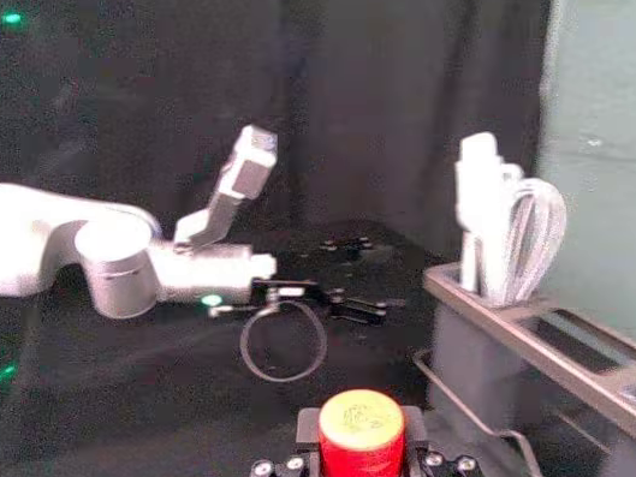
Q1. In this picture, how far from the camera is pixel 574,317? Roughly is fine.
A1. Depth: 31cm.

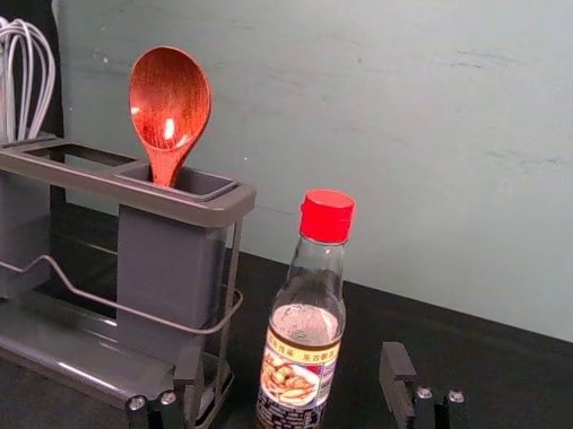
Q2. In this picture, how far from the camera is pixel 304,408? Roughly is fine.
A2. Depth: 28cm.

